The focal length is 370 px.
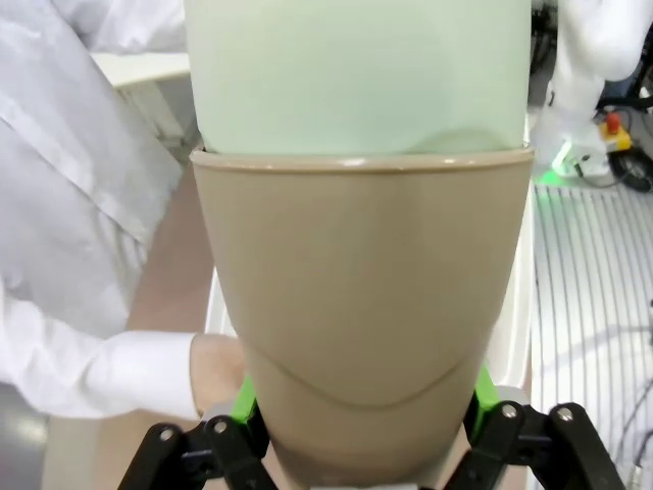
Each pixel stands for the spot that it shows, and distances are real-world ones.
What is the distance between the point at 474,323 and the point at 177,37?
1.765 ft

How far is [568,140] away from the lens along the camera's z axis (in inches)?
25.76

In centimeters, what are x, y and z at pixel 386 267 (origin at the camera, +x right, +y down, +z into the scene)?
(1.0, 0.3, 6.1)

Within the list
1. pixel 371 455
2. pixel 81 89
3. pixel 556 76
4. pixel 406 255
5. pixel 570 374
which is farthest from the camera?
pixel 556 76

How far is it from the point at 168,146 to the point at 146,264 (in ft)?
6.407

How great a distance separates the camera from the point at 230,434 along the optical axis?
0.297 ft

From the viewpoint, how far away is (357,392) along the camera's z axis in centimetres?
7.5

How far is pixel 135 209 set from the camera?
1.879 feet

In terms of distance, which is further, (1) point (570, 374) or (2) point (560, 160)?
(2) point (560, 160)

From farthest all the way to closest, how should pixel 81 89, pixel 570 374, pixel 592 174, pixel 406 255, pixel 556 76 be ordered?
pixel 592 174, pixel 556 76, pixel 570 374, pixel 81 89, pixel 406 255

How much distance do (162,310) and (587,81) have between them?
0.854 m

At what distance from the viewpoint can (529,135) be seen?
2.514 feet

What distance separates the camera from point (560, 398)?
49.9 cm

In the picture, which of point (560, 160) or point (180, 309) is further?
point (560, 160)

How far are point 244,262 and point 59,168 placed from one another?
1.703 feet

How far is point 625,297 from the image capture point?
1.832ft

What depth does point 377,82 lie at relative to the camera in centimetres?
5.2

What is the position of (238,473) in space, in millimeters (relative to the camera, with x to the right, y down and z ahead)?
(-21, 53, 76)

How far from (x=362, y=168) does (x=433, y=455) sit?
0.089 m

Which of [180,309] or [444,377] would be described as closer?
[444,377]

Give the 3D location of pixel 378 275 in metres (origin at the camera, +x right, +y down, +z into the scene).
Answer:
(0.009, 0.004, 0.062)

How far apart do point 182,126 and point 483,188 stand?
2434mm

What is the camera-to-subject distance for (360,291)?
6.3 cm
